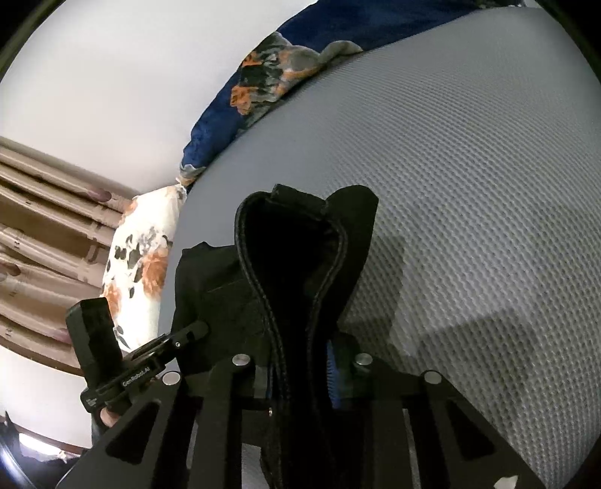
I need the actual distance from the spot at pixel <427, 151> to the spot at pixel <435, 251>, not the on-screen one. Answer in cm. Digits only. 9.0
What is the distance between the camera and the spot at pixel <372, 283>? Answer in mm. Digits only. 174
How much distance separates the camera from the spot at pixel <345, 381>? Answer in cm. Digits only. 6.8
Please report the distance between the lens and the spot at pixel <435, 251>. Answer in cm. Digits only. 14.5
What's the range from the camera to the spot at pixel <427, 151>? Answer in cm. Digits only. 16.3
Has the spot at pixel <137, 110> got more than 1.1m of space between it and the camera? No.
